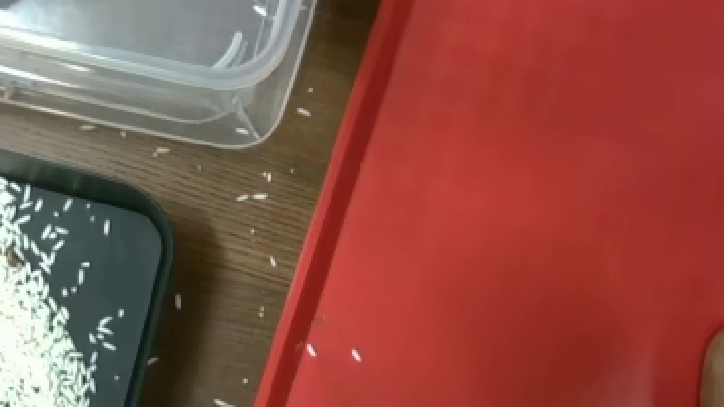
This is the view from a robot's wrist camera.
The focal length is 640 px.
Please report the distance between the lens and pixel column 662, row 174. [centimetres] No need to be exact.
31 cm

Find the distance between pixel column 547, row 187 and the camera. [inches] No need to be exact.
12 in

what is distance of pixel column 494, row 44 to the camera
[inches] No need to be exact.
12 in

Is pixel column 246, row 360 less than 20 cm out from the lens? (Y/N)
N

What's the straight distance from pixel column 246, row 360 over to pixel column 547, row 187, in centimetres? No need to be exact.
16 cm

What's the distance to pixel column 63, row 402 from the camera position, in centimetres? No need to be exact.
26 cm

